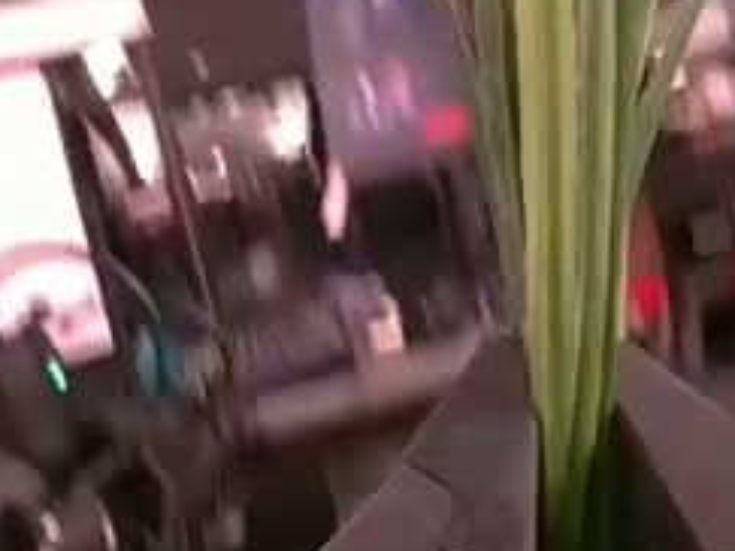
Question: Tell me the distance from the viewpoint to point 603,504.
Answer: Around 0.3 ft.

Question: Can you tell how far point 198,16 is from the camera?
Answer: Around 10.6 ft.

Question: Point 182,246 is how far from the camera?
Answer: Around 10.5 ft.

Question: Roughly how far is point 198,16 from point 730,516 in the actual scene?
Answer: Around 10.9 ft.

Question: what is distance of point 591,531 to the camera
Answer: Around 0.3 ft.

Question: depth of point 730,516
Answer: Around 0.2 ft.

Question: how far away is point 46,104 from the camera in this shot
Answer: Around 9.9 ft.

